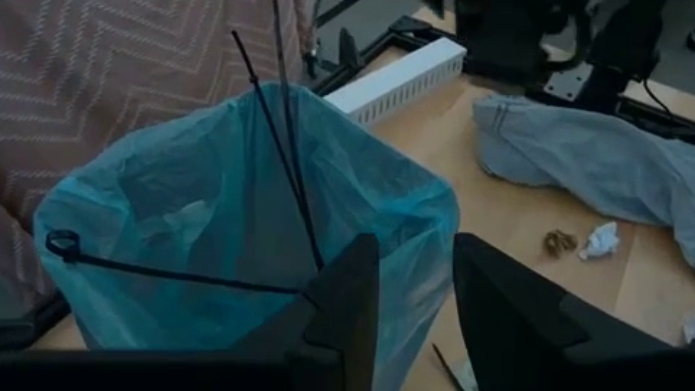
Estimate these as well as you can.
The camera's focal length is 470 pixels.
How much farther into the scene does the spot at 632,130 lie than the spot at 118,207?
24.1 cm
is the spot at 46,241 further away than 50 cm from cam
no
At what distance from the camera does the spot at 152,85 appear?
120.4 cm
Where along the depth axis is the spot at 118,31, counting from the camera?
106.7 cm
